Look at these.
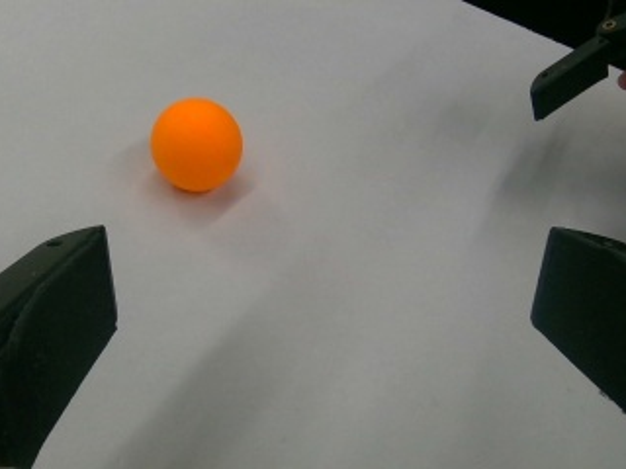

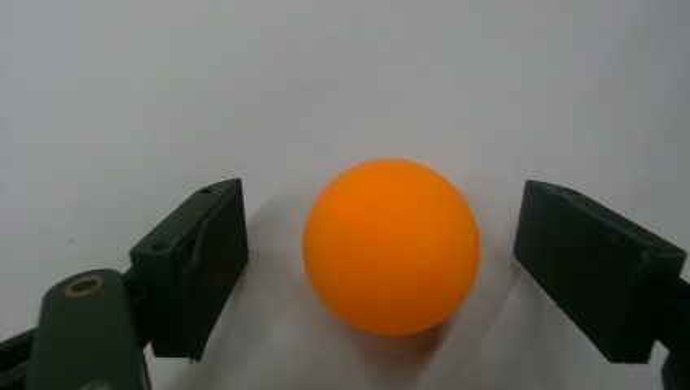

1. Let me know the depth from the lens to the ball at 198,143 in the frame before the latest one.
Approx. 17.4 centimetres.
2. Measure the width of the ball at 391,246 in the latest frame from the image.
Approx. 3.7 centimetres.
